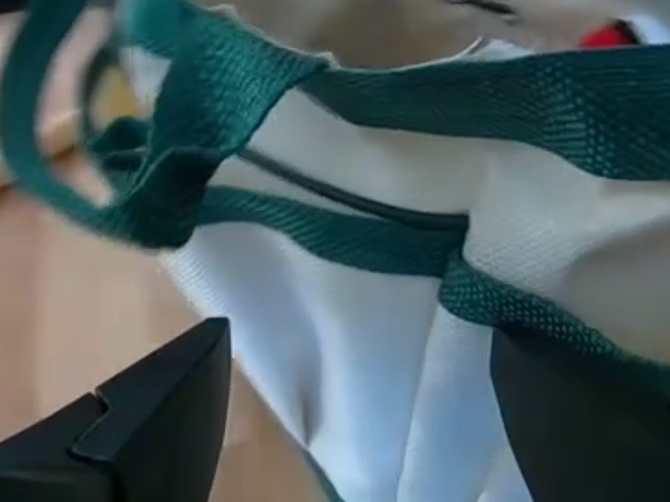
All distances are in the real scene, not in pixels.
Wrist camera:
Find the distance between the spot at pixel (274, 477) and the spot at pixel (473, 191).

~5.4 in

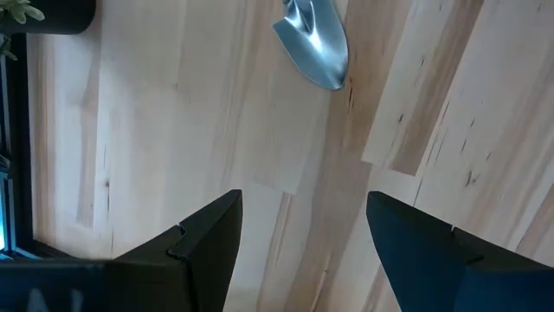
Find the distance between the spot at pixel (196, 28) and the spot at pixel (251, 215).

~7.0 in

